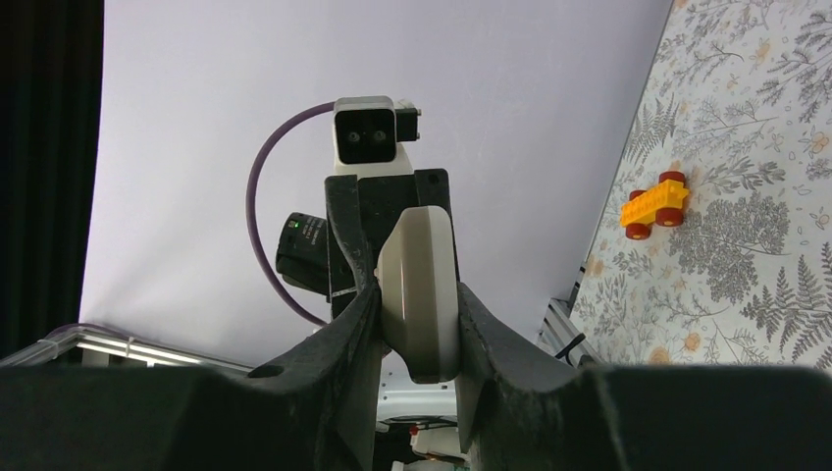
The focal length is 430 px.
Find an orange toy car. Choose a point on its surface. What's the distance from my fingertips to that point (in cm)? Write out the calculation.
Where the fingertips would meet: pixel (417, 292), depth ≈ 14.9 cm
Orange toy car: pixel (653, 205), depth ≈ 49.6 cm
Forward = object depth - fingertip depth = 49.6 - 14.9 = 34.7 cm
Right of the fingertips ≈ 27.6 cm
Down from the fingertips ≈ -5.9 cm
Straight-line distance = √(forward² + right² + down²) = √(34.7² + 27.6² + (-5.9)²) = 44.7 cm
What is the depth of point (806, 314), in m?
0.314
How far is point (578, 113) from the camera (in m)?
0.753
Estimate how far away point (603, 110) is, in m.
0.751
